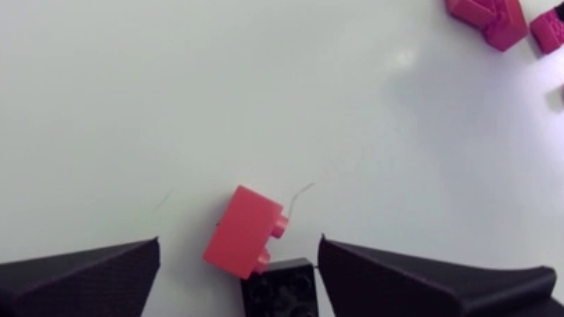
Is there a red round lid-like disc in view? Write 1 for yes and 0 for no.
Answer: 0
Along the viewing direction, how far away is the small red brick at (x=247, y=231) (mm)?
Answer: 114
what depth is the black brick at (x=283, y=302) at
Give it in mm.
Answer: 121
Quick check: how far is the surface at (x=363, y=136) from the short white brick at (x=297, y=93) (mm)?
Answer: not visible
